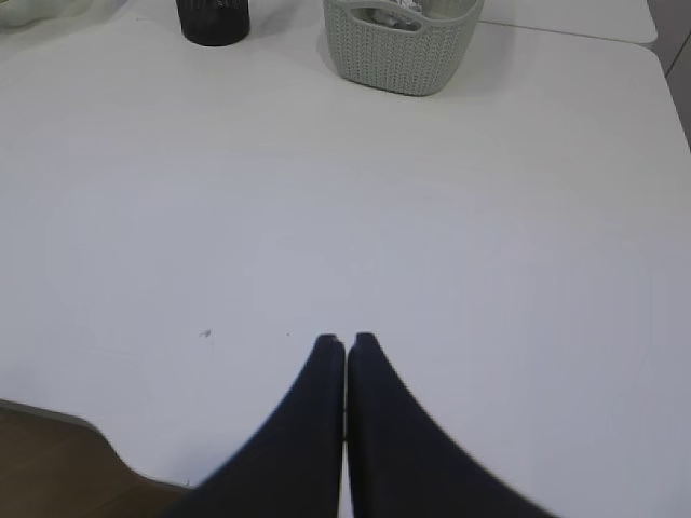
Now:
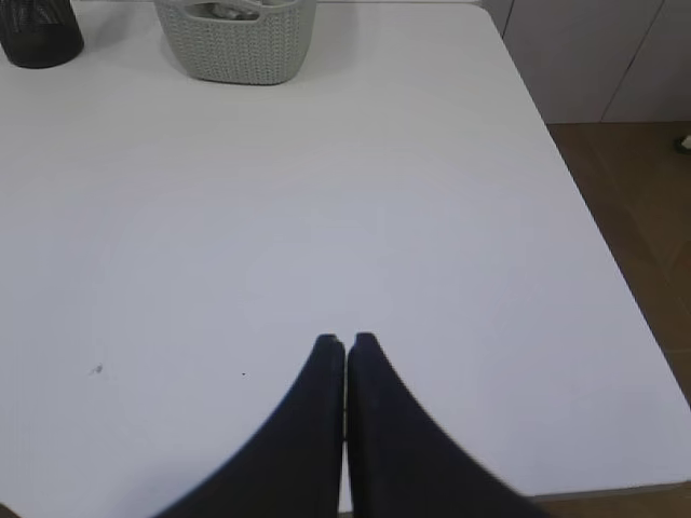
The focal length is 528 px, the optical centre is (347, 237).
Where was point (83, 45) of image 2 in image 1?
[249, 30]
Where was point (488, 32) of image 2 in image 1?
[657, 78]
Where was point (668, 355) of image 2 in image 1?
out of view
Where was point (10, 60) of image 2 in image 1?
[184, 35]
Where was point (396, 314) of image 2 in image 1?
[499, 355]
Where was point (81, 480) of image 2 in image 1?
[171, 434]
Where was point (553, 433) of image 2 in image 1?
out of view
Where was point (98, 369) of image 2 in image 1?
[206, 333]
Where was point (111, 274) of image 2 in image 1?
[234, 249]
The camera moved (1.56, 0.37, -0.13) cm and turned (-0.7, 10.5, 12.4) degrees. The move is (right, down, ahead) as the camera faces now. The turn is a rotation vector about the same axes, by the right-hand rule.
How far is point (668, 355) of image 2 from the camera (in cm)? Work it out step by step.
Same point in image 1: out of view, so can't triangulate
Estimated depth ≈ 115.2 cm
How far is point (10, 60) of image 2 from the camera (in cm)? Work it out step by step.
Same point in image 1: (184, 35)
Lens distortion: small
With the camera's turn undone = (184, 35) rotated by (0.7, -10.5, -12.4) degrees = (24, 64)
Parallax in x = 24 − 10 = 14 px
Pixels from centre = 24 − 347 = -323 px
Depth = (focal length × move right − pixels from centre × move ahead) ÷ parallax = (528 × 1.56 − (-323) × (-0.13)) ÷ 14 = (823.68 − 41.99) ÷ 14 = 781.69 ÷ 14 = 55.8 cm
